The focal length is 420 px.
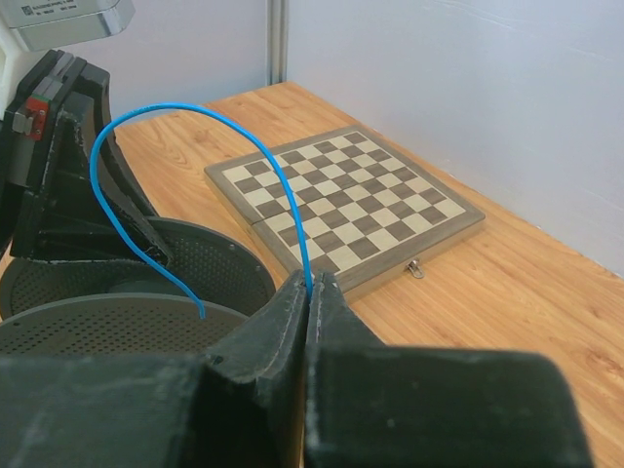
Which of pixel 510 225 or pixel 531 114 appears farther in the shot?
pixel 510 225

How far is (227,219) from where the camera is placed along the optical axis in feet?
1.843

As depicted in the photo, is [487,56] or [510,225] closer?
[487,56]

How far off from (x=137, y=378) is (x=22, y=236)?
0.736 feet

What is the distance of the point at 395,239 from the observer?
0.521 metres

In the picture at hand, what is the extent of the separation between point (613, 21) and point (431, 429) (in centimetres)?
57.2

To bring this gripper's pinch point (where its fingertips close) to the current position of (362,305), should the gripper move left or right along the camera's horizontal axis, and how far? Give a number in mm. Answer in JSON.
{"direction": "right", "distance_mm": 59}

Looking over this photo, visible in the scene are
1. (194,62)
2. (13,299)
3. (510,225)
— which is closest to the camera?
(13,299)

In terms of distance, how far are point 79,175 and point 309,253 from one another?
1.020 ft

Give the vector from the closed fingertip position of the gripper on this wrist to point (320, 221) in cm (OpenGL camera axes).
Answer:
(1.3, 3.3, -38.5)

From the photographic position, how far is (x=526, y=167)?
1.891ft

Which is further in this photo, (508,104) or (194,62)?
(194,62)

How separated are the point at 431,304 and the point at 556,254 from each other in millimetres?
215

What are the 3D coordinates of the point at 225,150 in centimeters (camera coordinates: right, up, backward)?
(-13.9, 13.5, -68.2)

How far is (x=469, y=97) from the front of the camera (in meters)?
0.600

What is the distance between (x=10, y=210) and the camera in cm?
20.3

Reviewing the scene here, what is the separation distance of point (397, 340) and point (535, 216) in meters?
0.310

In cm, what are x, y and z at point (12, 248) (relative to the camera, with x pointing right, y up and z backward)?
(-15.3, -0.7, -21.6)

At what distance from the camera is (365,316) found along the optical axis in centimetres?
46.2

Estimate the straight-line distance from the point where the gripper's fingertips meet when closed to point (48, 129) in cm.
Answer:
13.6

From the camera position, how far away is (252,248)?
0.528m

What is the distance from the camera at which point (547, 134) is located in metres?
0.535

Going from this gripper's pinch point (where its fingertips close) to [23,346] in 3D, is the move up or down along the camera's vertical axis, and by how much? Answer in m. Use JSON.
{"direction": "down", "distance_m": 0.039}

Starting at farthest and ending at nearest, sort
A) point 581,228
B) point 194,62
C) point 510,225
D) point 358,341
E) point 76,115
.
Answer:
point 194,62 > point 510,225 > point 581,228 > point 76,115 > point 358,341

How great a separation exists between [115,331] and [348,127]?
576 mm

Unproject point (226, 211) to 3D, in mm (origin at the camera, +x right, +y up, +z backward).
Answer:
(-115, 31, -574)

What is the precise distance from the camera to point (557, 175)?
0.547 meters
